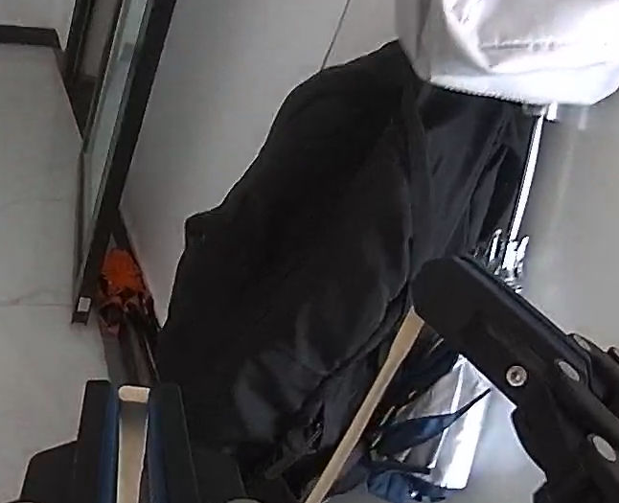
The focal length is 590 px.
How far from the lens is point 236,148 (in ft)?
2.782

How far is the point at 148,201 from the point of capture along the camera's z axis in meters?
1.118

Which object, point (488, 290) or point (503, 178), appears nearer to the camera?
point (488, 290)

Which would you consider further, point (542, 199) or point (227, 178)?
point (227, 178)

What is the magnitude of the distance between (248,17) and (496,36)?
56.8 centimetres

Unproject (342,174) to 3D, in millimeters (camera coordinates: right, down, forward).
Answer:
(27, -58, 455)

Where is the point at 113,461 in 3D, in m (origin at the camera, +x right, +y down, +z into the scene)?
(-0.031, 0.035, 0.088)

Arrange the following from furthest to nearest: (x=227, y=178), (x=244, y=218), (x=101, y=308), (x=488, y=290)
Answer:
(x=101, y=308) → (x=227, y=178) → (x=244, y=218) → (x=488, y=290)

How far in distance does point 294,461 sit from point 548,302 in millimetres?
239

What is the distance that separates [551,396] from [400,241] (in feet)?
0.836

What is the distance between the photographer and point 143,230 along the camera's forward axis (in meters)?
1.132

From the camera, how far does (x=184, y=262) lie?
25.61 inches

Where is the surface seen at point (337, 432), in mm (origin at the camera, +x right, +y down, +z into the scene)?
(28, 146, 471)

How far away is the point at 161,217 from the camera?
106.2 cm

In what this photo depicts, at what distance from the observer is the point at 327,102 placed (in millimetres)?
475

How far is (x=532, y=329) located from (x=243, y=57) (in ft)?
2.460

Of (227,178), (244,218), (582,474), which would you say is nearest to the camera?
(582,474)

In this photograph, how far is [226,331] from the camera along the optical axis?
20.50 inches

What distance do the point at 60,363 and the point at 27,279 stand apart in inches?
9.01

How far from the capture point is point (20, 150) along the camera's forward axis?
143.4 centimetres

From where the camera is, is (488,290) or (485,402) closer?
(488,290)

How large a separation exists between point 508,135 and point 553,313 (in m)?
0.134

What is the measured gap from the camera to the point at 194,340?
59.3cm
